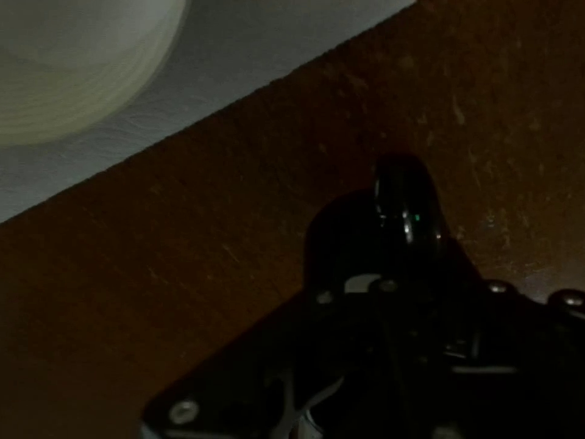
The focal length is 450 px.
Work out how far the point at x=169, y=116 is from the camera's viewpoint. Give it in centimeters.
Answer: 24
how far is the point at x=228, y=90 from the point at x=169, y=116 in real life
Give it in centimeters.
Answer: 3
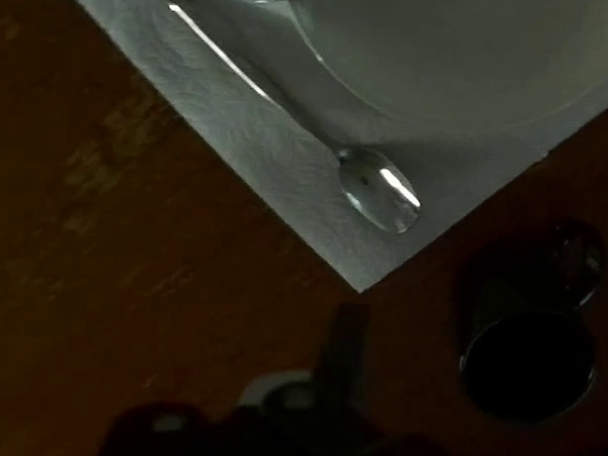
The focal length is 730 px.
Work out how far the point at x=344, y=177 is from the camera's viewpoint. Give it in centimeters.
Answer: 47
how far is the point at x=418, y=50 from the point at x=370, y=33 in real life
Give it in centimeters.
Answer: 3
